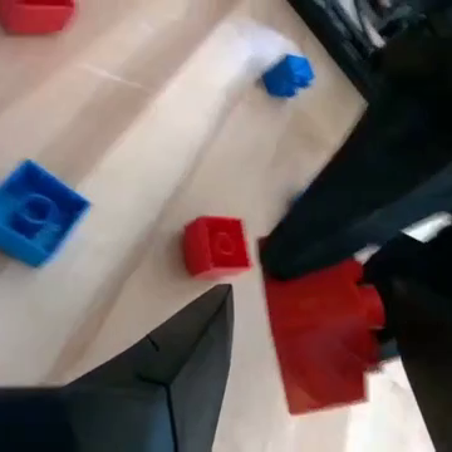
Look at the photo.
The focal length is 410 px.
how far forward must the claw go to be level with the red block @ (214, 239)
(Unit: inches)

4.7

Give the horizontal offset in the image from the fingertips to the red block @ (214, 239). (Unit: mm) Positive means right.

-42

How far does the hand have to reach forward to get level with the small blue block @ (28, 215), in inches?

2.5

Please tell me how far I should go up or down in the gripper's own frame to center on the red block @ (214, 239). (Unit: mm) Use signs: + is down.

32

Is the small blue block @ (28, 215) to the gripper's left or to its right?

left

